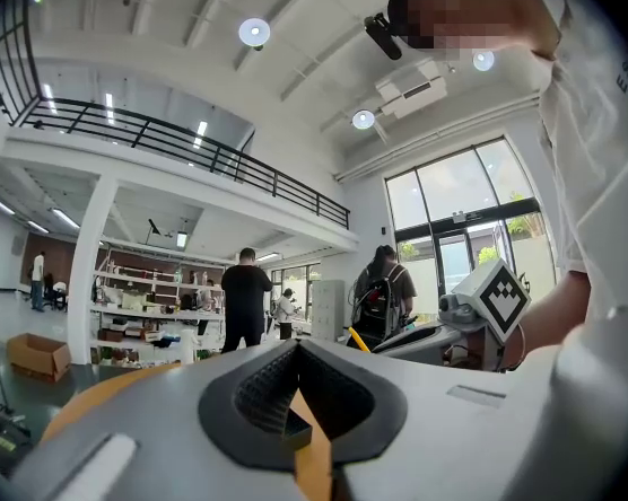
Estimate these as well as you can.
Query: Which has the larger distance to the camera, the spot at pixel (x=310, y=316) or the spot at pixel (x=416, y=182)? Return JSON.
Result: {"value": "spot at pixel (x=310, y=316)"}
Query: Okay, how far behind the spot at pixel (x=155, y=337) does the spot at pixel (x=297, y=189) sit, in metres? Return JSON.
Result: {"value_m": 2.04}
Query: Tell me how far into the scene the spot at pixel (x=324, y=326) sits, measured from the camera. (in metres) Return JSON.
Result: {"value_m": 4.41}
Query: How far from the camera would you say the spot at pixel (x=226, y=131) is, in metres? Return JSON.
Result: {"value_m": 3.35}
Query: Tell me the distance from the viewpoint to the spot at pixel (x=168, y=222). (in metres) Return JSON.
Result: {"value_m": 2.77}
Query: Estimate the distance that separates the spot at pixel (x=297, y=189) and the spot at pixel (x=310, y=316). (in metres) Return JSON.
Result: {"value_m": 4.00}
